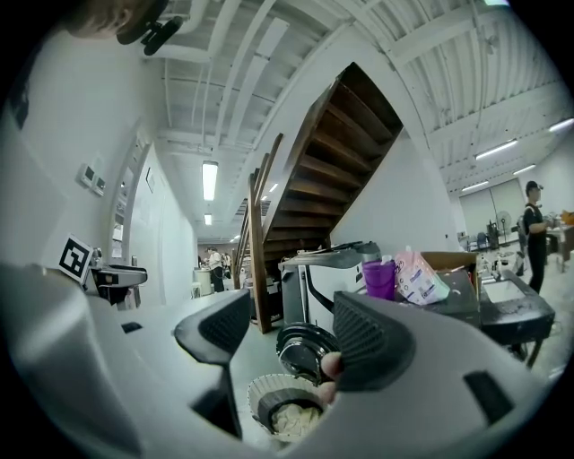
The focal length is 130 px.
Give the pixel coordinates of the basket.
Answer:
(260, 394)

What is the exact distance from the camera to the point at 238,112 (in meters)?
0.933

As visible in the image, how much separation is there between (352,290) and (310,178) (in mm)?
1240

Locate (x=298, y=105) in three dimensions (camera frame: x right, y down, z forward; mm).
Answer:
(55, -1071, 959)

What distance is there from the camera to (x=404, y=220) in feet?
4.759

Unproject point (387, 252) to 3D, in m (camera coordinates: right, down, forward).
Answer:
(1.314, 0.357, 1.613)

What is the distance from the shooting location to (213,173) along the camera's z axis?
1622 mm

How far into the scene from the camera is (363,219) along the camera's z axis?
1.881m

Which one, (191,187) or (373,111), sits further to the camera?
(191,187)

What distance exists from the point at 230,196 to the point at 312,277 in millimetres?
2941

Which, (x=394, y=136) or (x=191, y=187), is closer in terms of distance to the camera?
(x=394, y=136)

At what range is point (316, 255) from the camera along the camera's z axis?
3.416 feet

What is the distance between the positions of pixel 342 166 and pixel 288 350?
6.073ft

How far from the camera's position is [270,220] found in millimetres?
1623

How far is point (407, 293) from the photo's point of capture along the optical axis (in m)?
0.415

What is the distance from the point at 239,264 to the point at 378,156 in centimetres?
338.0

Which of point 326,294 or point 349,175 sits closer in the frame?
point 326,294

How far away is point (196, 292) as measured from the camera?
3.086 meters
